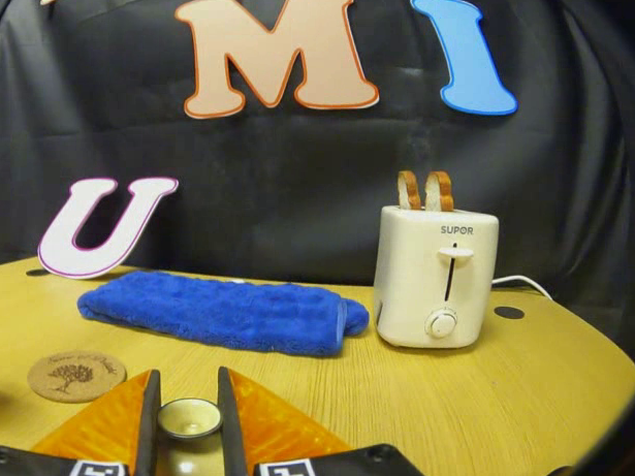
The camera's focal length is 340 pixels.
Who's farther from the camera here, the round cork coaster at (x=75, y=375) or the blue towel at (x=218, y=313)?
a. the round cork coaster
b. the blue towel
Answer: b. the blue towel
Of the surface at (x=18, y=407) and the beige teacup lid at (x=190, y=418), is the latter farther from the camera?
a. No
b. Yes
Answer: a. No
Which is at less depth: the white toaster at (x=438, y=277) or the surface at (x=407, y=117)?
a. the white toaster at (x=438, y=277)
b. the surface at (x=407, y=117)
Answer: a. the white toaster at (x=438, y=277)
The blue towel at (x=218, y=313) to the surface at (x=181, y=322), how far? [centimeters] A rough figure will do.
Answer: 5 centimeters.
